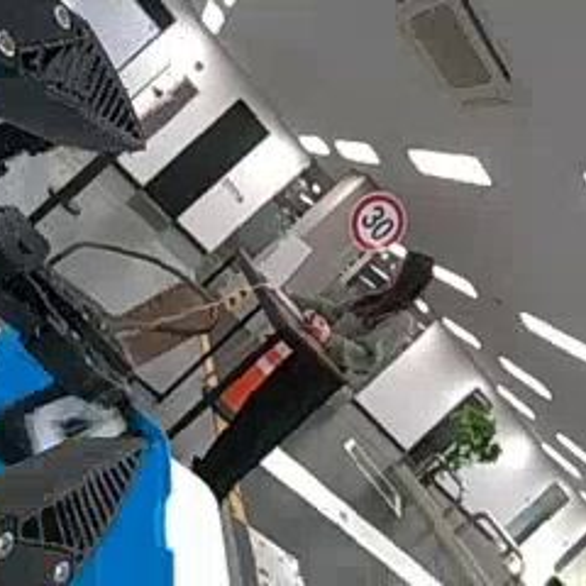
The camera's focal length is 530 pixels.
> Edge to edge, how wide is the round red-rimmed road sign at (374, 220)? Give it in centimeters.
about 45.6 cm
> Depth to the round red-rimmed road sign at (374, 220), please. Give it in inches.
about 163.4 in
